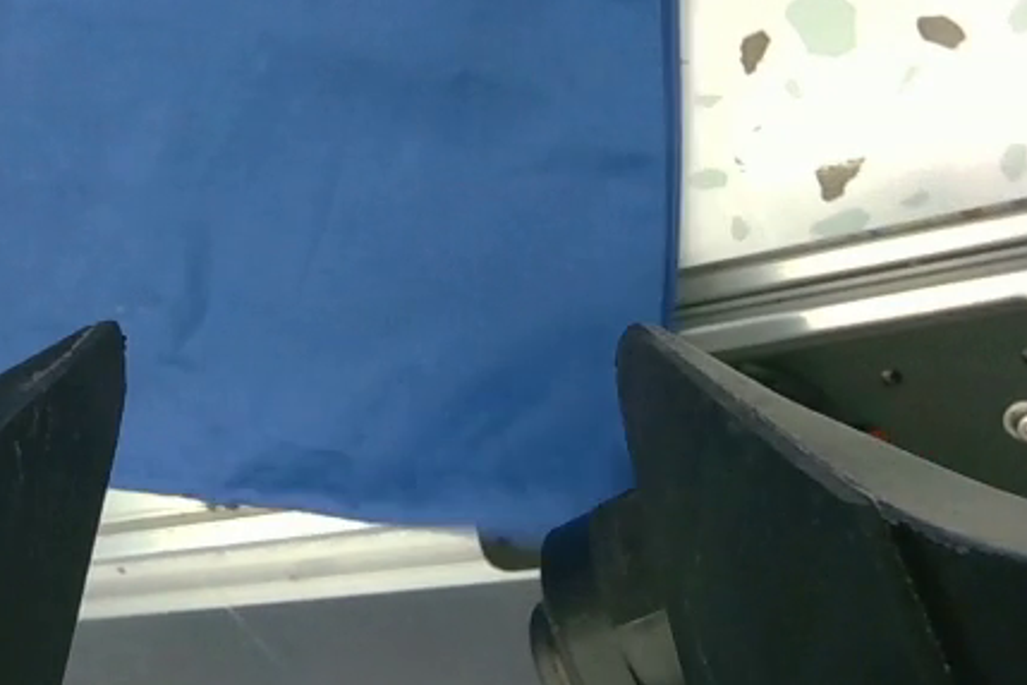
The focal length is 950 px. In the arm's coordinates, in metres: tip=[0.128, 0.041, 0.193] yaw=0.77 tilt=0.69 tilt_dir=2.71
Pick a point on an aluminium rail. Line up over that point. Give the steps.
Aluminium rail: pixel (886, 281)
Where the gripper would land: (529, 161)
Offset right in the image ~ 0.116 m
Offset up in the image ~ -0.033 m
Image right, in the arm's axes = (cos(yaw), sin(yaw)) = (cos(0.77), sin(0.77)) = (0.718, 0.696)
Image up, in the arm's axes = (-sin(yaw), cos(yaw)) = (-0.696, 0.718)
Move = offset right * image right + offset up * image up = 0.116 * (0.718, 0.696) + (-0.033) * (-0.696, 0.718) = (0.106, 0.057) m
Goal = tip + move = (0.128, 0.041) + (0.106, 0.057) = (0.234, 0.098) m
Distance to move = sqrt(0.106**2 + 0.057**2) = 0.120 m
Lined up already (within 0.02 m)? 0.120 >= 0.02, so no
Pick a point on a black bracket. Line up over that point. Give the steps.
Black bracket: pixel (970, 389)
Where the gripper would land: (529, 161)
Offset right in the image ~ 0.144 m
Offset up in the image ~ -0.066 m
Image right, in the arm's axes = (cos(yaw), sin(yaw)) = (cos(0.77), sin(0.77)) = (0.718, 0.696)
Image up, in the arm's axes = (-sin(yaw), cos(yaw)) = (-0.696, 0.718)
Move = offset right * image right + offset up * image up = 0.144 * (0.718, 0.696) + (-0.066) * (-0.696, 0.718) = (0.149, 0.053) m
Goal = tip + move = (0.128, 0.041) + (0.149, 0.053) = (0.277, 0.094) m
Distance to move = sqrt(0.149**2 + 0.053**2) = 0.158 m
Lined up already (within 0.02 m)? 0.158 >= 0.02, so no
